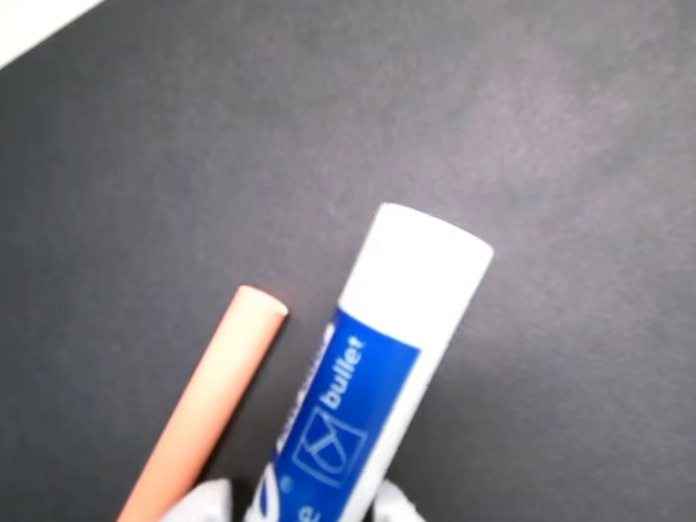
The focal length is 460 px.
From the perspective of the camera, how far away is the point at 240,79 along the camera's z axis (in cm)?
8.7

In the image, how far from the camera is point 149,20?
91mm

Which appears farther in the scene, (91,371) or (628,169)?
(91,371)

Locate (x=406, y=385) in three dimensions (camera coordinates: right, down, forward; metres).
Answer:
(0.008, 0.017, 0.061)

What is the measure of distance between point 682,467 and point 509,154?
2.17 inches

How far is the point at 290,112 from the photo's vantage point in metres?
0.085

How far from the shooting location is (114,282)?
3.64 inches

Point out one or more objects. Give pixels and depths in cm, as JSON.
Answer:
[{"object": "thin orange stick", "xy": [193, 426], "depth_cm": 8.2}, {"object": "marker", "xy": [371, 360], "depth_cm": 6.0}]

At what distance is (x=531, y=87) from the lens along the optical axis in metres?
0.075

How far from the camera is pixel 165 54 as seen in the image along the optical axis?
0.090 m

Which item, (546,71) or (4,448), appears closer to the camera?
(546,71)

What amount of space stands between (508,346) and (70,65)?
101 millimetres

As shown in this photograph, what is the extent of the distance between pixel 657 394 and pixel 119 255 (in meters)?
0.099

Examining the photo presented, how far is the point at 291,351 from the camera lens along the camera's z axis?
0.084 m

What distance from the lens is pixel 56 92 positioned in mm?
96

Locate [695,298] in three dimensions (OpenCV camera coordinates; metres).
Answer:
(0.052, 0.006, 0.069)

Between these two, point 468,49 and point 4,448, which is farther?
point 4,448

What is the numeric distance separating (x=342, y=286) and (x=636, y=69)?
57 mm
